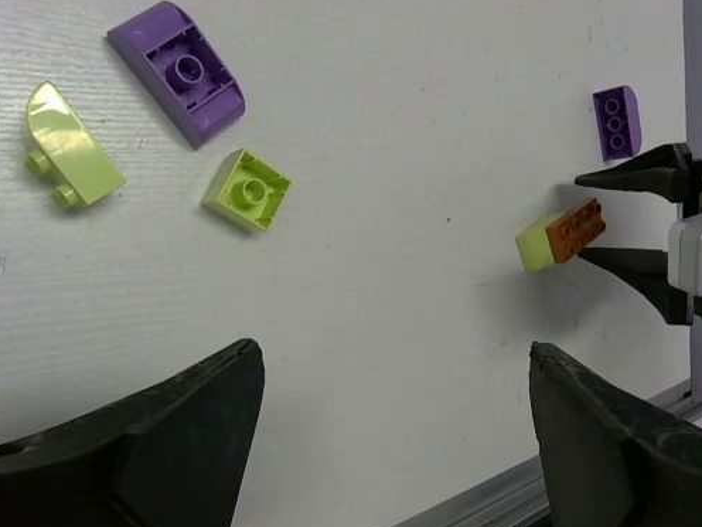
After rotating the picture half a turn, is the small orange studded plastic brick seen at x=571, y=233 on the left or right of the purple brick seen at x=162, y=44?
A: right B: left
B
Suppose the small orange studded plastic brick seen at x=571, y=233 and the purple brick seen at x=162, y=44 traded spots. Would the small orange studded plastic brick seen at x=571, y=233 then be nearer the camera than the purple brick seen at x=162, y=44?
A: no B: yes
B
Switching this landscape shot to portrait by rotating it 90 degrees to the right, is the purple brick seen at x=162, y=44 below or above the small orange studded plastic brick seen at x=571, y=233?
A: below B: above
B
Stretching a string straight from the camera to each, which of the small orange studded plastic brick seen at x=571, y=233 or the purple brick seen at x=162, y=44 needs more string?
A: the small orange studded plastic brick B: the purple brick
A
